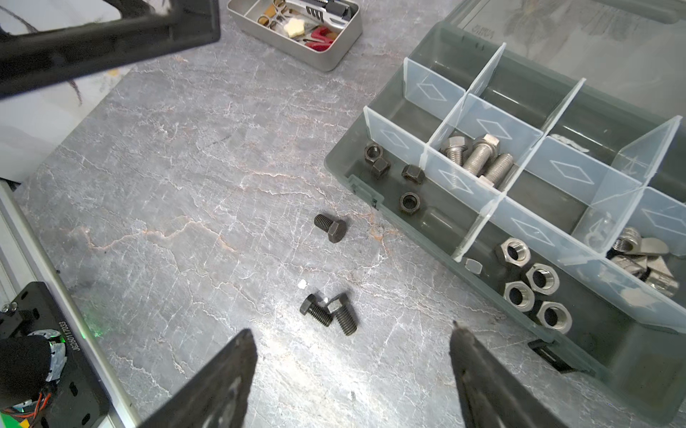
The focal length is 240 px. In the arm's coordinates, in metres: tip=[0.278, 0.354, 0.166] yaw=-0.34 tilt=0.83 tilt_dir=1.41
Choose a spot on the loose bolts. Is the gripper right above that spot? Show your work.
Loose bolts: at (331, 227)
Going straight down, the gripper lands at: (379, 320)
Error right in the image ≈ -0.044 m
Error up in the image ≈ 0.083 m
Image right, in the arm's axes = (cos(yaw), sin(yaw)) = (cos(-0.34), sin(-0.34)) = (0.943, -0.333)
Image up, in the arm's axes = (-sin(yaw), cos(yaw)) = (0.333, 0.943)
Move = error right * image right + error up * image up = -0.044 * (0.943, -0.333) + 0.083 * (0.333, 0.943) = (-0.014, 0.093) m
Goal = tip + move = (0.278, 0.354) + (-0.014, 0.093) = (0.264, 0.447) m
Distance to move = sqrt((-0.014)^2 + 0.093^2) = 0.094 m
Lined up (within 0.02 m)? 0.094 >= 0.02, so no
